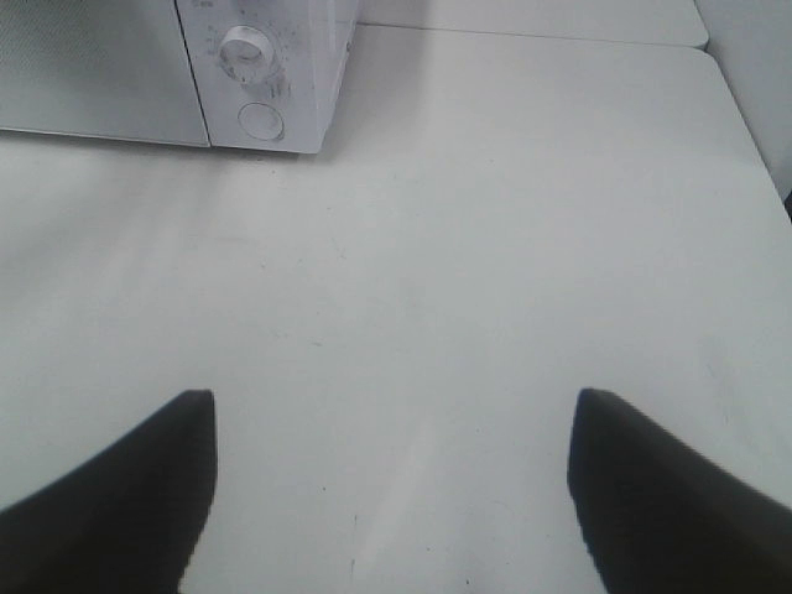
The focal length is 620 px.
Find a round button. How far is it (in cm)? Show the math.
Pixel: (258, 120)
Edges: (239, 121), (282, 121)
Size in the image = 282 − 239 = 43 px
True size ≈ 3.6 cm
Distance = focal length × true size ÷ size in the image = 620 × 3.6 ÷ 43 = 51.9 cm
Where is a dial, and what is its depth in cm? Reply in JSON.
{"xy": [245, 51], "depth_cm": 43.3}
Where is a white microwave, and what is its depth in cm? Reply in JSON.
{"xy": [150, 68], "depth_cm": 47.0}
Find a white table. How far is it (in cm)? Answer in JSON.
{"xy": [520, 248], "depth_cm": 48.0}
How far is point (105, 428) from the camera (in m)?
0.38
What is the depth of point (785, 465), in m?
0.38
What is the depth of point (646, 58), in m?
0.66
